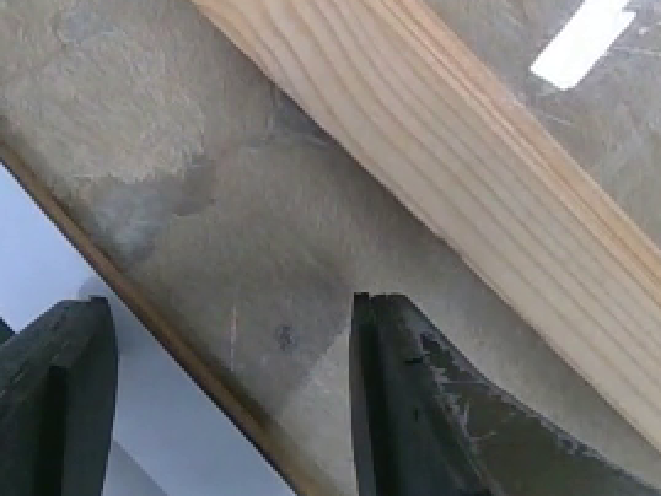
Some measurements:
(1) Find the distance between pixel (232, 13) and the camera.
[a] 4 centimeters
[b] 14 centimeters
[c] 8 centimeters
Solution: b
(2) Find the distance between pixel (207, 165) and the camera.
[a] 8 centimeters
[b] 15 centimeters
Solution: b
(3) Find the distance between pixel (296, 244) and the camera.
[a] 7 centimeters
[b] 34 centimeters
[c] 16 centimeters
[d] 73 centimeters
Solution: c
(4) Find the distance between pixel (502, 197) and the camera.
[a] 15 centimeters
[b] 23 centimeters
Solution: a
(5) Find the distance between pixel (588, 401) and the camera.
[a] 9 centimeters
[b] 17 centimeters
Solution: b
